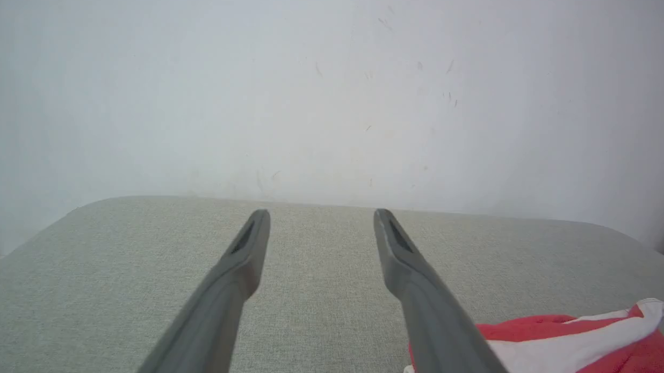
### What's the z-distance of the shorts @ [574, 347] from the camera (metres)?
0.204

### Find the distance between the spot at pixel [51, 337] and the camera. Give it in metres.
0.208

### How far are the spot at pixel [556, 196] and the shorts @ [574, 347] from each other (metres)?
0.634

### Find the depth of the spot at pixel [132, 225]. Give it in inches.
14.6

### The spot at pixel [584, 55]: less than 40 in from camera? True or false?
true

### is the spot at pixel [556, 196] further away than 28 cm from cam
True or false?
true

